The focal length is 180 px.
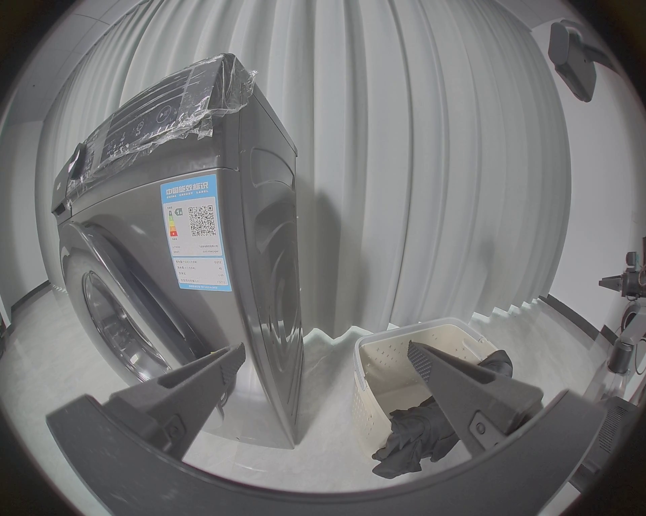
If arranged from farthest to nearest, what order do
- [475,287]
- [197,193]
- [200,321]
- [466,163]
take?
1. [475,287]
2. [466,163]
3. [200,321]
4. [197,193]

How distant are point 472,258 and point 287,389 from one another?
102.8cm

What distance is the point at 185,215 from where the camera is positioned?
0.431ft

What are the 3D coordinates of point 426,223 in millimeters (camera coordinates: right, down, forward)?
(445, -145, 678)

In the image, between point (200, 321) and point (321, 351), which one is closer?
point (200, 321)

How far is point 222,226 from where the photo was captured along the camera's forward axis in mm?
137

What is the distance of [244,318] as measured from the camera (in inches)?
6.80

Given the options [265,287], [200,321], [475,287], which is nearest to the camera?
[200,321]

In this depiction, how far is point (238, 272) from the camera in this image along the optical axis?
15.8 centimetres

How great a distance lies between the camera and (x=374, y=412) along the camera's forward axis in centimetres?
26.3

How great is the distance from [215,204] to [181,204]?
3.7 cm

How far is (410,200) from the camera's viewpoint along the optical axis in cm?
69.1

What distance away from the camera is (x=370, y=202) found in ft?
2.28

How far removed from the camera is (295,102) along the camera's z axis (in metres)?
0.50

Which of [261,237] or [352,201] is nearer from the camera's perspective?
[261,237]

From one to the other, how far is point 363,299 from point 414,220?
440mm

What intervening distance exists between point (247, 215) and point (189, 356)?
6.96 inches

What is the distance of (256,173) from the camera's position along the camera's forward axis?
7.40 inches

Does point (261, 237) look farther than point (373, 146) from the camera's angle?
No

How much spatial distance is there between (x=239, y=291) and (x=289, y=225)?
0.877 feet

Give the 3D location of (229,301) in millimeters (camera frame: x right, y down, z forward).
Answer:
(-94, 45, 162)

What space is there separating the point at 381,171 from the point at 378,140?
5.12 inches

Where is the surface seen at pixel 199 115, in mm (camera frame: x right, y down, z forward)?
(-97, -112, 95)
